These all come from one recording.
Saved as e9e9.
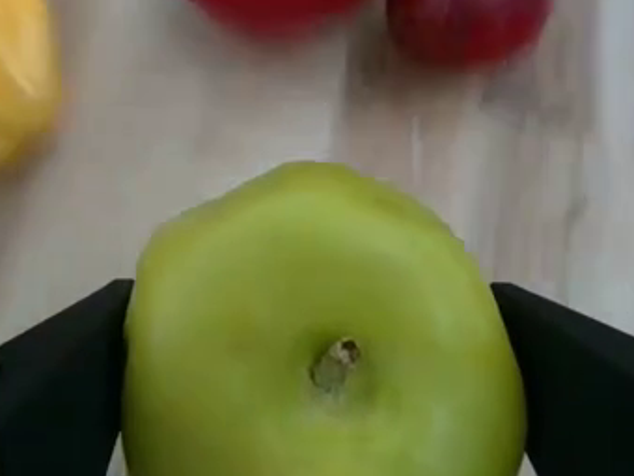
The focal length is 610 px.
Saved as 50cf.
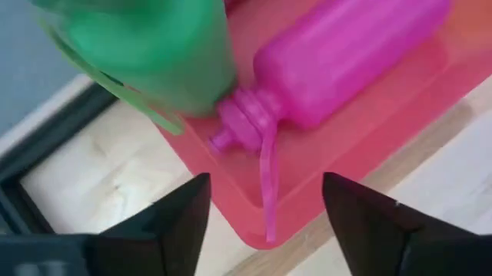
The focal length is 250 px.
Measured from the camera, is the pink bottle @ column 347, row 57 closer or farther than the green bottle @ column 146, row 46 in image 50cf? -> Farther
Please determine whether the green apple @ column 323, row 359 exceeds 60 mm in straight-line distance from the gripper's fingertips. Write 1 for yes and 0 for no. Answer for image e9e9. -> 0
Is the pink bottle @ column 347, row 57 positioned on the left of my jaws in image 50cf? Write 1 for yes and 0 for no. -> 0
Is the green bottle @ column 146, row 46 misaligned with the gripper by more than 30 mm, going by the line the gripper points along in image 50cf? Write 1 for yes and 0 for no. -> 1
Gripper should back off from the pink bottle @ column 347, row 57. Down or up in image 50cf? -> Down
